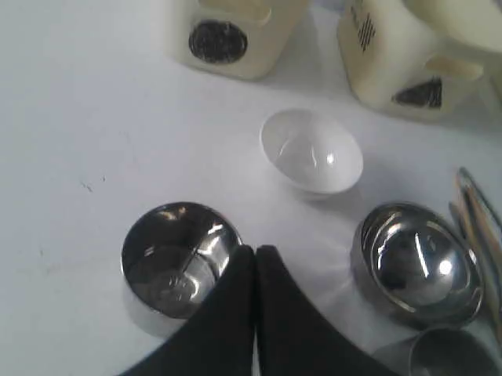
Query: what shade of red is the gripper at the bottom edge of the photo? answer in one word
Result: black
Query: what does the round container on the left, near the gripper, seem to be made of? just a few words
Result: shiny metal
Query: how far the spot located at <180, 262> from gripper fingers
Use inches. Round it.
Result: Approximately 8 in.
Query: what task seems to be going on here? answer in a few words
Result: handling bowls or cups on a table
